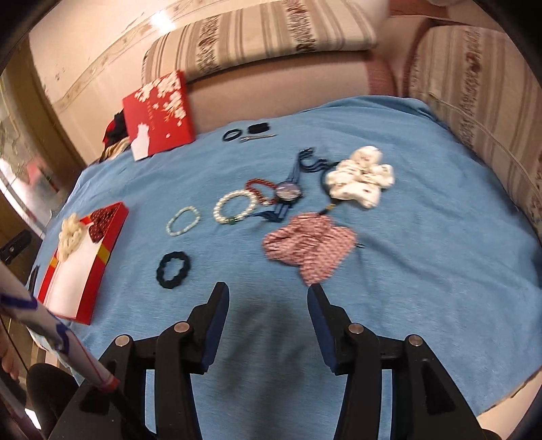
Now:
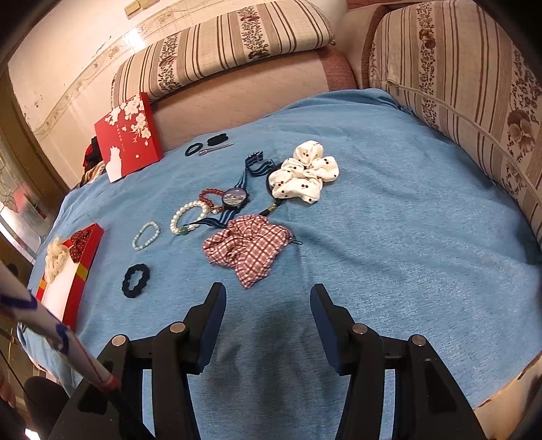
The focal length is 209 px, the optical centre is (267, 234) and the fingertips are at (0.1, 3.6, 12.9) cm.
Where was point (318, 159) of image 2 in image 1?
[376, 165]
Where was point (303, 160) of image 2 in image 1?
[361, 164]
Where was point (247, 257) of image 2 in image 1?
[316, 256]
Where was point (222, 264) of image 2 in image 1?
[285, 261]
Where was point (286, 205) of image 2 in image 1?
[343, 206]
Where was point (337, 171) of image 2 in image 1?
[392, 179]
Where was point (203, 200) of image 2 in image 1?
[251, 190]
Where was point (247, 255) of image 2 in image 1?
[316, 255]
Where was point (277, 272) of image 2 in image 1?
[340, 274]
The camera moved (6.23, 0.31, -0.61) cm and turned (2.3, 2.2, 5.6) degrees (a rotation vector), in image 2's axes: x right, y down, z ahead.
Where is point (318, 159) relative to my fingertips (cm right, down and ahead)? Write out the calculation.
Match in image 1: (376, 165)
Lens distortion: too large to triangulate
Depth by eye ≈ 26.5 cm
Right of the camera ≈ 6.9 cm
Down from the camera ≈ -10.2 cm
Offset = (right, down, depth) − fingertips = (6.9, -10.2, 26.5) − (0.1, 3.6, 12.9) = (6.8, -13.8, 13.6) cm
If I closed now, would that point be between the fingertips? no
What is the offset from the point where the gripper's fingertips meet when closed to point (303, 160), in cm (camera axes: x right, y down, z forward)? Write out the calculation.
Match in image 1: (361, 164)
Lens distortion: too large to triangulate
Depth by eye ≈ 27.5 cm
Right of the camera ≈ 4.9 cm
Down from the camera ≈ -10.3 cm
Offset = (right, down, depth) − fingertips = (4.9, -10.3, 27.5) − (0.1, 3.6, 12.9) = (4.8, -13.9, 14.6) cm
If I closed now, would that point be between the fingertips? no
